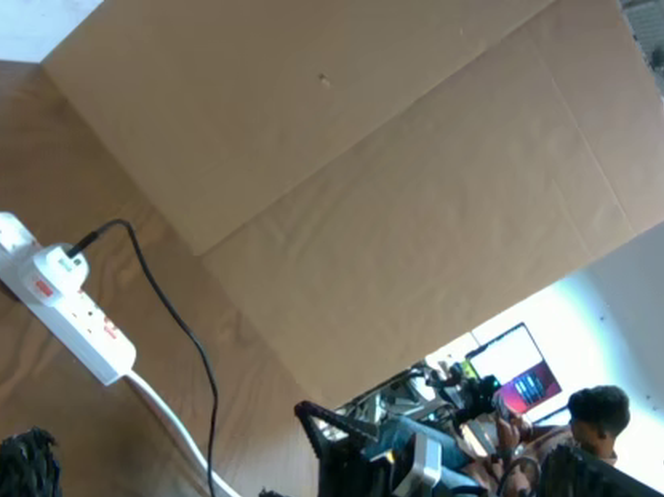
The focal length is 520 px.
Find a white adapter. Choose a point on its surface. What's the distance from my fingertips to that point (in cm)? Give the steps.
Where the fingertips would meet: pixel (294, 471), depth ≈ 9.5 cm
White adapter: pixel (42, 274), depth ≈ 48.6 cm
Ahead = object depth − fingertip depth = 48.6 − 9.5 = 39.1 cm
Right of the fingertips ≈ -24.0 cm
Down from the fingertips ≈ -4.7 cm
Distance = √(ahead² + right² + down²) = √(39.1² + (-24.0)² + (-4.7)²) = 46.1 cm
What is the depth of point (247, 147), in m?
0.88
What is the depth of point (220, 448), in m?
0.67
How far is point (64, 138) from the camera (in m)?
0.79
